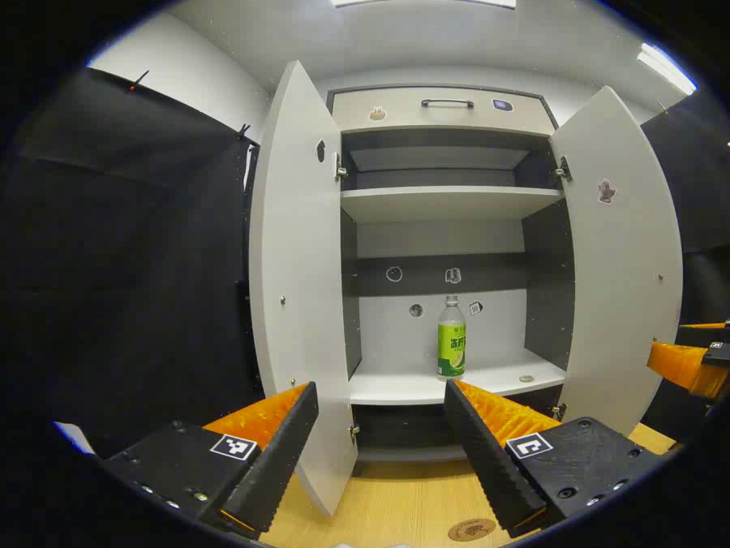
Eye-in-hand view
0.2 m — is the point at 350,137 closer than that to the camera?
no
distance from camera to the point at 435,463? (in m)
0.402 m
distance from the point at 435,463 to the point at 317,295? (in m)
0.485 m
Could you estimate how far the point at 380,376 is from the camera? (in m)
0.563 m
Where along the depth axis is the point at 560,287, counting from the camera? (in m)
0.447 m
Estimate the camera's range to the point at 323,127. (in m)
0.345 m
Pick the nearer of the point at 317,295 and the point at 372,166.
the point at 317,295
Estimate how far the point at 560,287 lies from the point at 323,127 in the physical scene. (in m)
0.585 m
